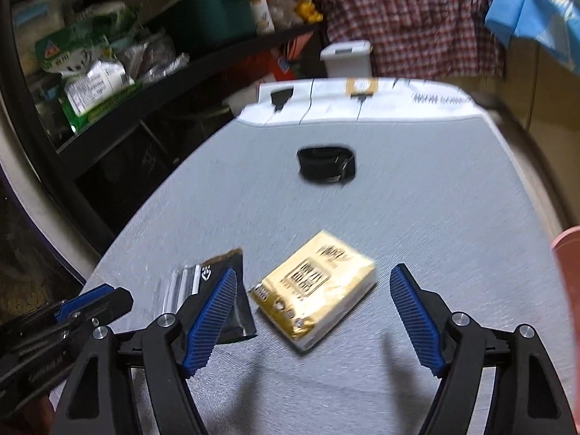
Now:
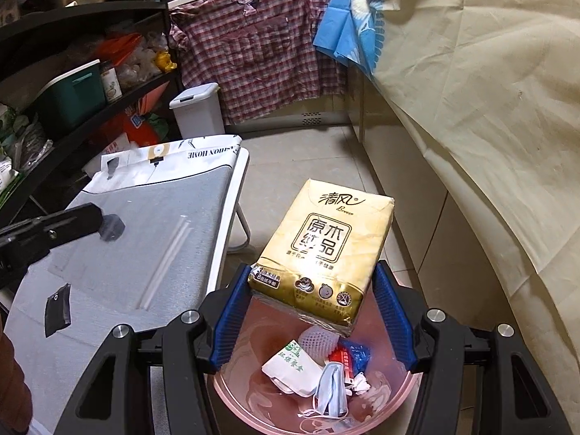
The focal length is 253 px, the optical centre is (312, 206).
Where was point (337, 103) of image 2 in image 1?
[489, 85]
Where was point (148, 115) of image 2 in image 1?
[293, 63]
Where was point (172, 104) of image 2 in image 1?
[324, 55]
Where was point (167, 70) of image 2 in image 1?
[310, 21]
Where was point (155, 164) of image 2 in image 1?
[360, 100]
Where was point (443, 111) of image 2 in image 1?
out of view
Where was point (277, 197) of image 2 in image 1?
hidden
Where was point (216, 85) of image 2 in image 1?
[370, 44]
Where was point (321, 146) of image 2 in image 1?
hidden
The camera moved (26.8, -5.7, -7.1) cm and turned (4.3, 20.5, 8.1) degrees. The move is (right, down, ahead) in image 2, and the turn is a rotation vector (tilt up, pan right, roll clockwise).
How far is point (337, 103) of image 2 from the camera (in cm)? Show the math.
In image 1: (489, 85)
Lens distortion: too large to triangulate
Depth ≈ 121.2 cm
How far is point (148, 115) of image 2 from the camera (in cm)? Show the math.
In image 1: (293, 63)
Lens distortion: too large to triangulate
Depth ≈ 89.4 cm
